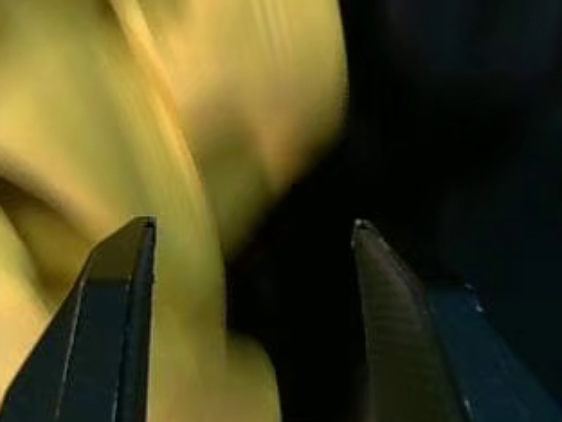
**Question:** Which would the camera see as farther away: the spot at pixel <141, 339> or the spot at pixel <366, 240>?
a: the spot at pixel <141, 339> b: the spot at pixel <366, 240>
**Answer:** b

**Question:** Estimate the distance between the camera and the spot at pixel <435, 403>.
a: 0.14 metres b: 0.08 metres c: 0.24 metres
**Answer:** b

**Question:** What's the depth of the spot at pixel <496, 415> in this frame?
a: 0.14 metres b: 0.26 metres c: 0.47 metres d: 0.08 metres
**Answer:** d

